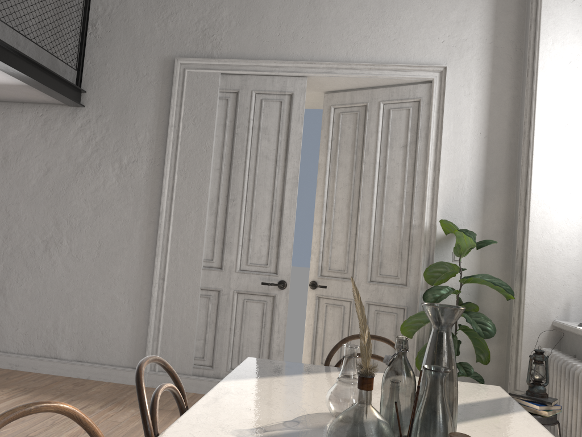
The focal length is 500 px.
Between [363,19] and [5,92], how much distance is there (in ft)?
10.5

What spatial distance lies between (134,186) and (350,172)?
1961 millimetres

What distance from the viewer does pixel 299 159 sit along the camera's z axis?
4.39 meters

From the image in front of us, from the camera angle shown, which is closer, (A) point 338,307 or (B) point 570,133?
(B) point 570,133

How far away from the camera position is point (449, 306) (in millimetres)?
1416

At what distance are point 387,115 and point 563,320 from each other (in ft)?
7.10

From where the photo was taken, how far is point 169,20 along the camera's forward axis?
4627 millimetres

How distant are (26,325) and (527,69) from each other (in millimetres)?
4808

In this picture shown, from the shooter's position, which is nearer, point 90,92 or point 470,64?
point 470,64

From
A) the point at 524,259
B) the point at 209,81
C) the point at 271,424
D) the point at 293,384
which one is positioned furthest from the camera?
the point at 209,81

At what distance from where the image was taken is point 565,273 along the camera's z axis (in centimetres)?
367

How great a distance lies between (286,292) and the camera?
433 centimetres

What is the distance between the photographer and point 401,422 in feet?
4.05

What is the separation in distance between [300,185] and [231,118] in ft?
136

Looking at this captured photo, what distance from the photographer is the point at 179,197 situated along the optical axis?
177 inches

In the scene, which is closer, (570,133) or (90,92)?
(570,133)

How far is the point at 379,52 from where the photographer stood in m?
4.34

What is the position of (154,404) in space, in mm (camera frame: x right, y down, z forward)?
(-382, 507, 1409)

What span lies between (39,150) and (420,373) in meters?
4.65

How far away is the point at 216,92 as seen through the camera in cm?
452

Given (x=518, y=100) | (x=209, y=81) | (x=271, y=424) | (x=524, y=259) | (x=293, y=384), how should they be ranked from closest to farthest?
1. (x=271, y=424)
2. (x=293, y=384)
3. (x=524, y=259)
4. (x=518, y=100)
5. (x=209, y=81)

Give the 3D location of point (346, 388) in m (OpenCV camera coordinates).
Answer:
(0.17, 0.50, 1.52)

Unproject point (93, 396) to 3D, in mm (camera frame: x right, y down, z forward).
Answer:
(-1572, 1379, 4011)
